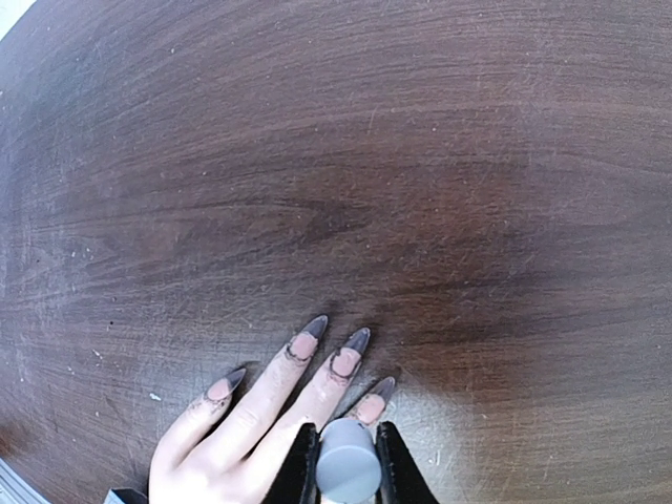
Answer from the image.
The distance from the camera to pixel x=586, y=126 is 13 cm.
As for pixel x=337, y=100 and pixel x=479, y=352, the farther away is pixel x=337, y=100.
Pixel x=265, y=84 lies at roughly 17 cm from the camera.
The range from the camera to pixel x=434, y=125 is 15 cm.
